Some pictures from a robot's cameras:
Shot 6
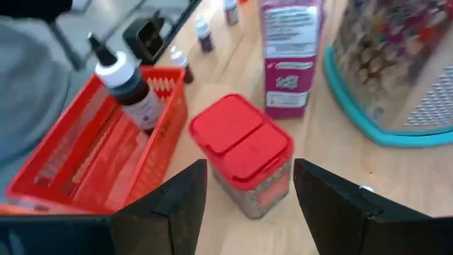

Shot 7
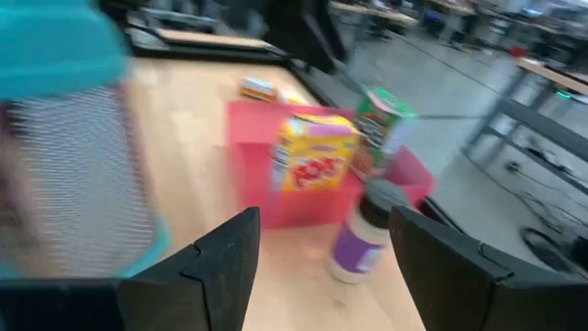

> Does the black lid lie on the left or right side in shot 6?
left
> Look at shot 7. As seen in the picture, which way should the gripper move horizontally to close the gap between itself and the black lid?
right
